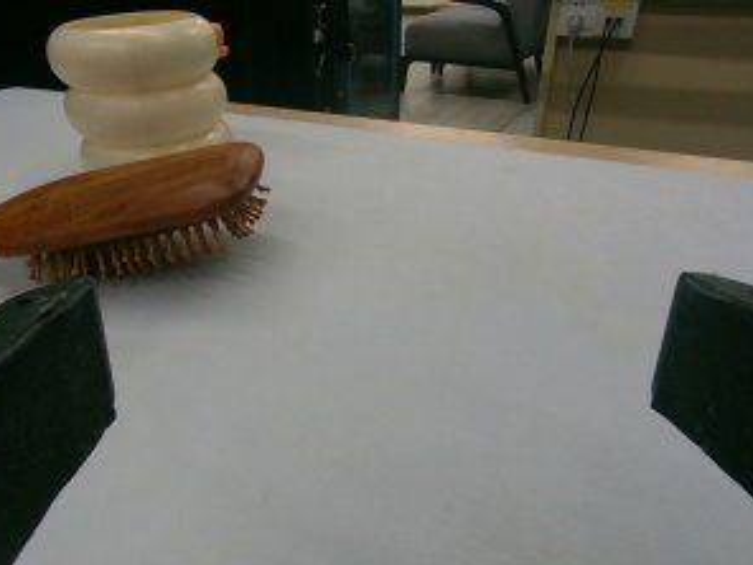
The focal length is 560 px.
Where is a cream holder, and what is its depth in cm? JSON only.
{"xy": [131, 59], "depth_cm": 31.1}
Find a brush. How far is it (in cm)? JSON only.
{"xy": [123, 220], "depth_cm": 23.9}
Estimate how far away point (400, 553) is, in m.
0.144
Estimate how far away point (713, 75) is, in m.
1.228
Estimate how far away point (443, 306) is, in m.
0.239
